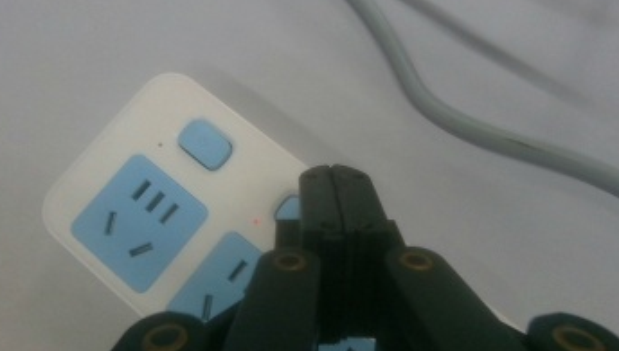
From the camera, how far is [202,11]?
6.84 inches

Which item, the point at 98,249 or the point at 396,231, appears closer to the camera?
the point at 396,231

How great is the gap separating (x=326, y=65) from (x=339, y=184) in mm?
85

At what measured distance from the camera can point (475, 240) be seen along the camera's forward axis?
0.513ft

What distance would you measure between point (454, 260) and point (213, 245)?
93mm

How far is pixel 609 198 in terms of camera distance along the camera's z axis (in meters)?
0.161

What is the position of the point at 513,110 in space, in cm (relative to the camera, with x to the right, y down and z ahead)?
(8.6, -2.7, 16.7)

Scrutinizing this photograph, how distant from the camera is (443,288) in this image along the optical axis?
0.214 feet

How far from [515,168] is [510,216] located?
20 millimetres

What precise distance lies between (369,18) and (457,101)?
0.174 ft

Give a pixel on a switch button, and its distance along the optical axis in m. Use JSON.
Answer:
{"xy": [288, 207], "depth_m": 0.128}

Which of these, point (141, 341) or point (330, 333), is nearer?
point (141, 341)

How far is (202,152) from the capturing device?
0.427ft

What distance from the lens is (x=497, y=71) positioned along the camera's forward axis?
0.560ft

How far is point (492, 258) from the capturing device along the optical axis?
15.5cm

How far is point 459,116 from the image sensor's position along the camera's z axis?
0.163 meters

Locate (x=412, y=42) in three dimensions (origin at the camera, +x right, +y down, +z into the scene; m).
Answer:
(0.045, -0.059, 0.172)

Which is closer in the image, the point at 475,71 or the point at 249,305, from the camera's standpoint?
the point at 249,305
